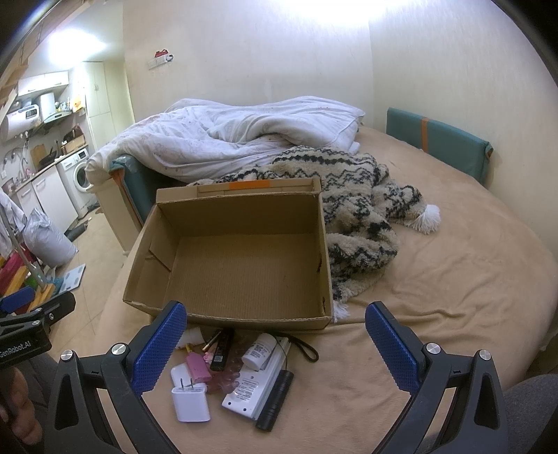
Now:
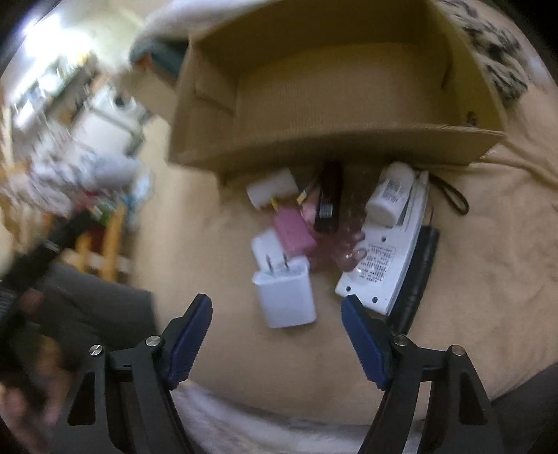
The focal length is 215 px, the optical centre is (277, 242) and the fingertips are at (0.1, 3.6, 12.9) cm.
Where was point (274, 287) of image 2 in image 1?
[184, 395]
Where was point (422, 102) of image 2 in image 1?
[298, 286]
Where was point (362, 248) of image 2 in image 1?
[236, 381]
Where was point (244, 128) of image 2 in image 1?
[175, 288]
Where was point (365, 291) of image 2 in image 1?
[239, 405]
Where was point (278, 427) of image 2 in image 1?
out of view
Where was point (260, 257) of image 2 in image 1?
[176, 379]
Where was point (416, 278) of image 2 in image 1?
[274, 400]
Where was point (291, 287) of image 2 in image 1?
[194, 397]
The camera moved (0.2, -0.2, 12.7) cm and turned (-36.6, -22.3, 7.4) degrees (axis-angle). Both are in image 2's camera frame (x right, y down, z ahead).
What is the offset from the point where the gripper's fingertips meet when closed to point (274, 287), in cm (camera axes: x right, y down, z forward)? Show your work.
In image 1: (184, 395)
Lens distortion: too large to triangulate
Depth ≈ 17.1 cm
Right of the camera = (x − centre x) × depth / focal length = (274 − 277) × 17.1 / 215 = -0.2 cm
Down from the camera = (y − centre y) × depth / focal length = (287 − 242) × 17.1 / 215 = 3.6 cm
From the fingertips = (right, down, depth) − fingertips = (-0.2, 3.6, 17.1) − (0.1, 3.6, 12.9) = (-0.3, 0.0, 4.2) cm
Between the fingers? no
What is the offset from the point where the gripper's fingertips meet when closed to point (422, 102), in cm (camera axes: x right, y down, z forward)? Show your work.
In image 1: (298, 286)
Lens distortion: too large to triangulate
Depth ≈ 15.4 cm
Right of the camera ≈ 15.5 cm
Down from the camera ≈ -15.0 cm
From the fingertips = (right, down, depth) − fingertips = (15.5, -15.0, 15.4) − (0.1, 3.6, 12.9) = (15.4, -18.6, 2.5) cm
Between the fingers? no
